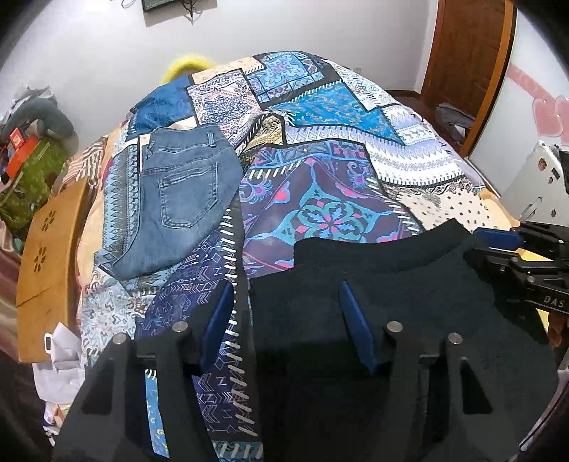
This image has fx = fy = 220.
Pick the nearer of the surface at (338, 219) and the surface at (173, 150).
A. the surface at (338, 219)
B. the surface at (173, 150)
A
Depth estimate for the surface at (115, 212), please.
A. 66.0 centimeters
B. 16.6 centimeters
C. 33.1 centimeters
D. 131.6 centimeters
C
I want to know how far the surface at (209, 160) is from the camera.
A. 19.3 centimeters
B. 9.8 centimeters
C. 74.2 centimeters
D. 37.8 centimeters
D
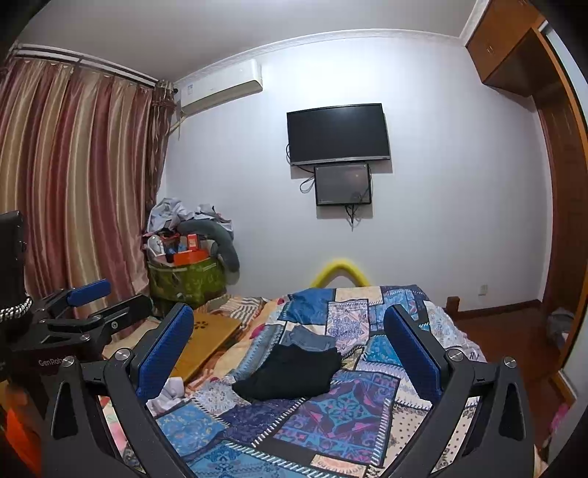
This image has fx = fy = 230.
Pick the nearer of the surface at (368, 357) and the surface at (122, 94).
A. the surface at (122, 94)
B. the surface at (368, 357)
B
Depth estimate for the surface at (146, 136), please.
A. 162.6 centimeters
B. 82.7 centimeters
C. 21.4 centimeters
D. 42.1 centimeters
A
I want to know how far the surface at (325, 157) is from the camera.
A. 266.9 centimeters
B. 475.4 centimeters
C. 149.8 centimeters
C
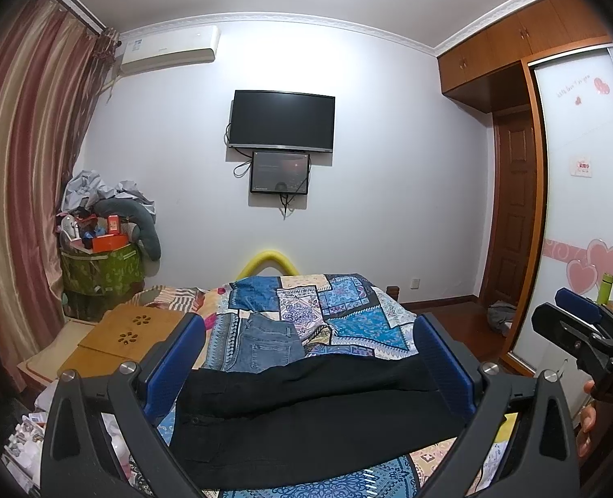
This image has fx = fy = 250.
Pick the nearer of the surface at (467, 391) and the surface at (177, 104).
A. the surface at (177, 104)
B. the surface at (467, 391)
B
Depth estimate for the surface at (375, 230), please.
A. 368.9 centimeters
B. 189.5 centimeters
B
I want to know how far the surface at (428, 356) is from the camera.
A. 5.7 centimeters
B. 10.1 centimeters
B
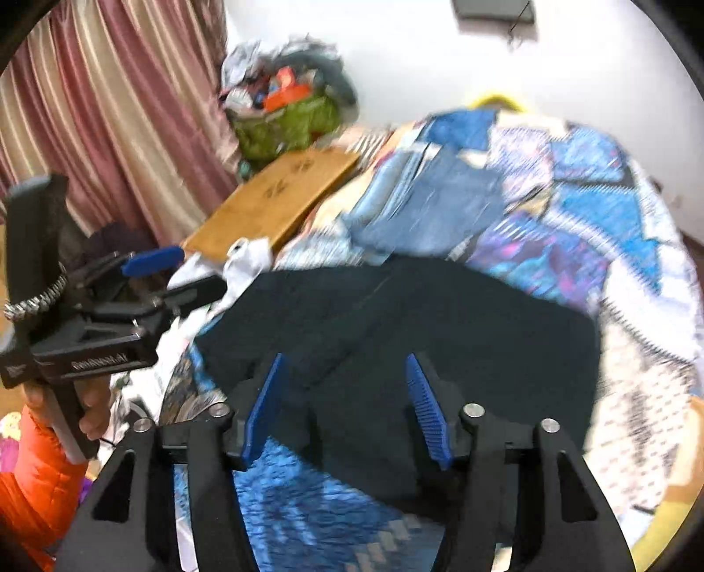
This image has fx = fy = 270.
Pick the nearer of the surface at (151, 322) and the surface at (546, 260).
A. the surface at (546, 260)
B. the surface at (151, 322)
B
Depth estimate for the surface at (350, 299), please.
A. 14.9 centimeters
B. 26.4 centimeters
B
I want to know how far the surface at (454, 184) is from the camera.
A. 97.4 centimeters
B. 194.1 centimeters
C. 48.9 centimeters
C
